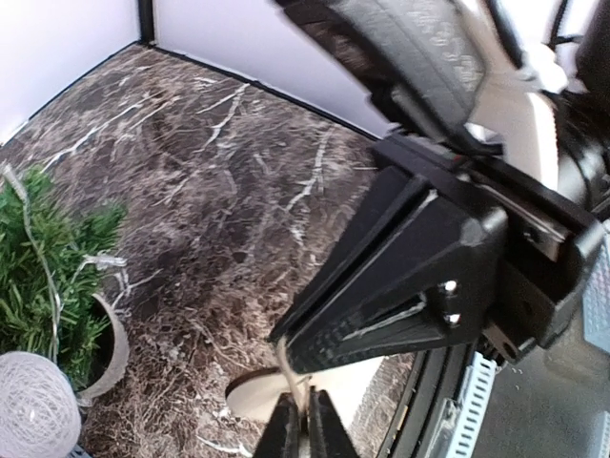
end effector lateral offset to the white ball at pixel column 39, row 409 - left: 10.0 cm
